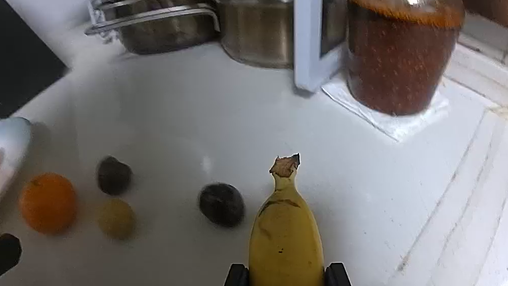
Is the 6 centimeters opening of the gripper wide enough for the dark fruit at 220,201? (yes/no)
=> yes
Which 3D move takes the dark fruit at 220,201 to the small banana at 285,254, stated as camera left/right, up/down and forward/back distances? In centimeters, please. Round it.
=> 4 to the right / 2 down / 7 back
